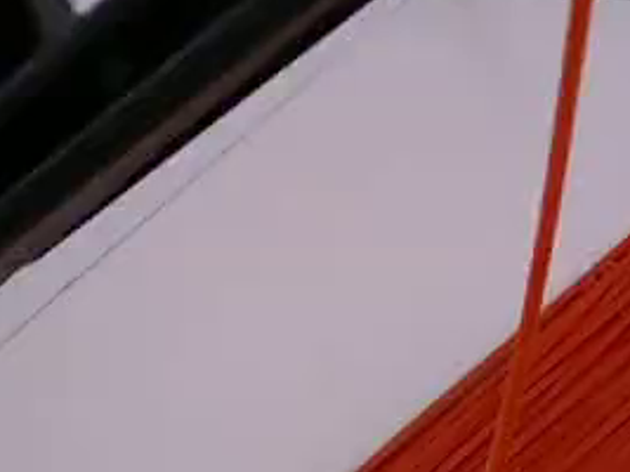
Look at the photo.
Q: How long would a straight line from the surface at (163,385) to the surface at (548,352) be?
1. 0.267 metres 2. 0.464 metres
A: 1
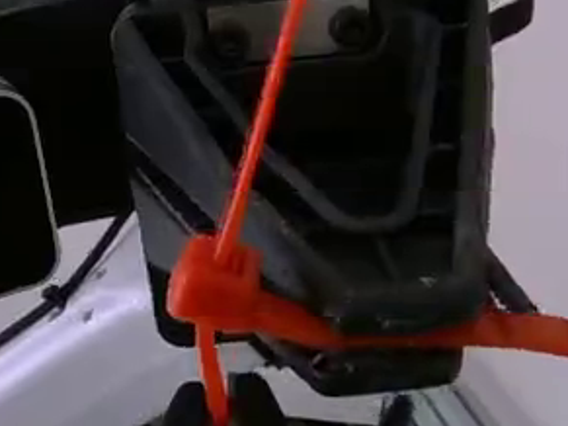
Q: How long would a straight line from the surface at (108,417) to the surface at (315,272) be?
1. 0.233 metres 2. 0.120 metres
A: 1
